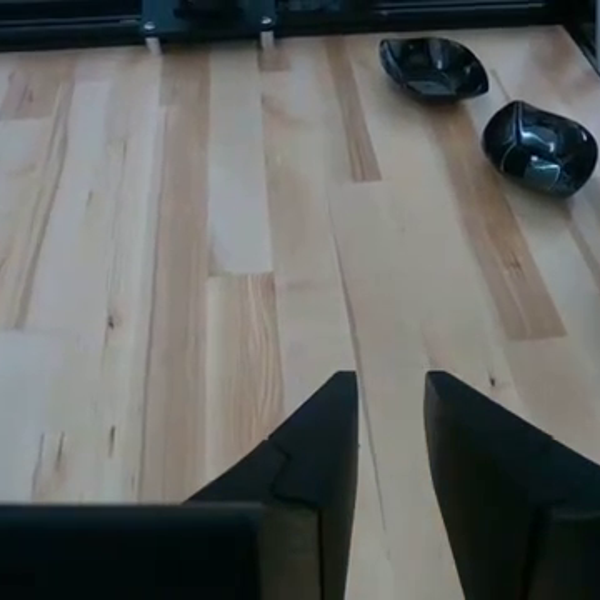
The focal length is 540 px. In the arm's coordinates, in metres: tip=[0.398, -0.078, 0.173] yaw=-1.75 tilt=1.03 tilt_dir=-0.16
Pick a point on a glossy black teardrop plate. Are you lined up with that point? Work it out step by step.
Glossy black teardrop plate: pixel (435, 69)
Going straight down, the gripper lands at: (378, 592)
Offset right in the image ≈ 0.064 m
Offset up in the image ≈ 0.404 m
Image right, in the arm's axes = (cos(yaw), sin(yaw)) = (cos(-1.75), sin(-1.75)) = (-0.178, -0.984)
Image up, in the arm's axes = (-sin(yaw), cos(yaw)) = (0.984, -0.178)
Move = offset right × image right + offset up × image up = 0.064 × (-0.178, -0.984) + 0.404 × (0.984, -0.178) = (0.386, -0.135) m
Target = tip + move = (0.398, -0.078) + (0.386, -0.135) = (0.784, -0.213) m
Length of the move = √(0.386² + (-0.135)²) = 0.409 m
Lined up (within 0.02 m)? 0.409 ≥ 0.02, so no
